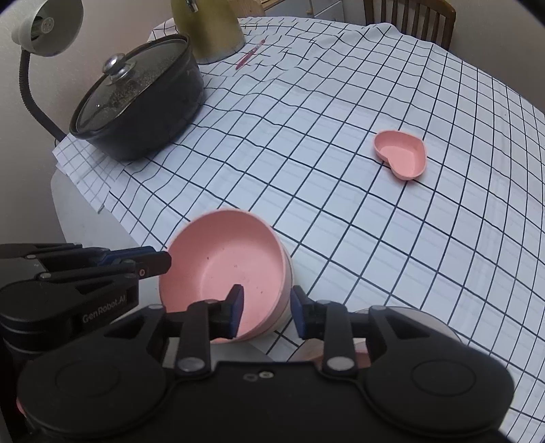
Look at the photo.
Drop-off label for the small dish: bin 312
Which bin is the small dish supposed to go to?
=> Bin 312
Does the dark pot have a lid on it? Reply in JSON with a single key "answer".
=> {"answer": "yes"}
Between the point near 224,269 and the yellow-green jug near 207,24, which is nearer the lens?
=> The point near 224,269.
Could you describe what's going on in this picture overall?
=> A black gripper reaches over a table covered with a white cloth patterned with dark grid lines, with a pink bowl right by its fingers. A small pink dish sits farther away on the cloth, and a dark lidded pot and a yellow-green container stand toward the upper left. Part of a wooden chair shows at the top edge.
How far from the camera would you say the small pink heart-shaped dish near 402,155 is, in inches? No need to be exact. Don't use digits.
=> Eleven inches.
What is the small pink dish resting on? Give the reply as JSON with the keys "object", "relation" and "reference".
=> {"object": "small pink dish", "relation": "on", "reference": "checked tablecloth"}
